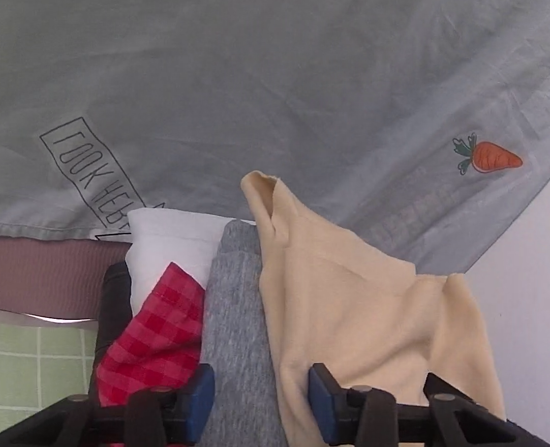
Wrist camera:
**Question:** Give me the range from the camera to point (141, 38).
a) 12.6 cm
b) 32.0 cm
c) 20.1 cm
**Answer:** c

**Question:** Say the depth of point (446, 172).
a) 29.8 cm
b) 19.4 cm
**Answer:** a

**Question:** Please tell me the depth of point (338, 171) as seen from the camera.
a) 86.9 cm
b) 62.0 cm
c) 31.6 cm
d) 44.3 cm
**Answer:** c

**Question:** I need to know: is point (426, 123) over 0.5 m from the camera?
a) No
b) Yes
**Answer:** a

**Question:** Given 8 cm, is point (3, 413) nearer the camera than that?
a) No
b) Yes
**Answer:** a

